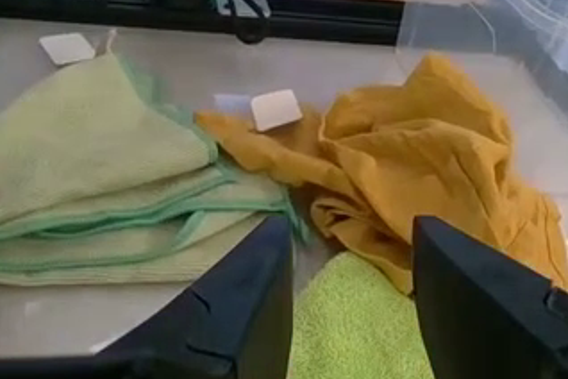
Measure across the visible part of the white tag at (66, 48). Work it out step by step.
Real size: about 3.5 cm
Edge pixels: (46, 52), (90, 45)
Size in the image = sqrt((90 - 46)^2 + (52 - 45)^2) = 45 px
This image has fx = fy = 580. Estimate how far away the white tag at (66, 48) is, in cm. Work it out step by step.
Depth = focal length * real size / size in the image = 580 * 3.5 / 45 = 45.1 cm
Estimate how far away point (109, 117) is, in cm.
36.1
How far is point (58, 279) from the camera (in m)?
0.296
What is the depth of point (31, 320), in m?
0.285
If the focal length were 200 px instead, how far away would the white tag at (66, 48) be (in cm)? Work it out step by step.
Depth = focal length * real size / size in the image = 200 * 3.5 / 45 = 15.6 cm
